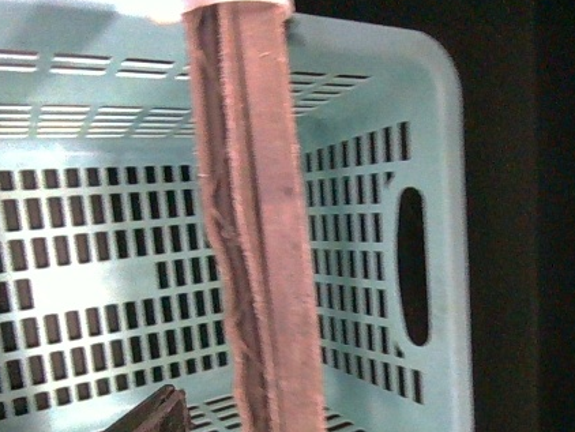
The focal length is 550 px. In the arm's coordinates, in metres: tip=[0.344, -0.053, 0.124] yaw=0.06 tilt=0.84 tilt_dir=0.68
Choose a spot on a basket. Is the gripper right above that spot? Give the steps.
Basket: pixel (70, 284)
Where the gripper would land: (216, 332)
Gap right in the picture ~ 0.033 m (measured in the arm's xy plane; from this camera angle, the point appears left of the landing spot)
Gap up in the picture ~ -0.006 m (measured in the arm's xy plane; from this camera angle, the point appears above the landing spot)
Picture right, in the arm's axes = (cos(yaw), sin(yaw)) = (cos(0.06), sin(0.06)) = (0.998, 0.060)
Picture up, in the arm's axes = (-sin(yaw), cos(yaw)) = (-0.060, 0.998)
Move = gap right * picture right + gap up * picture up = 0.033 * (0.998, 0.060) + (-0.006) * (-0.060, 0.998) = (0.033, -0.004) m
New position = tip + move = (0.344, -0.053) + (0.033, -0.004) = (0.377, -0.057) m
Length of the move = sqrt(0.033**2 + (-0.004)**2) = 0.033 m
Lined up (within 0.02 m)? 0.033 >= 0.02, so no
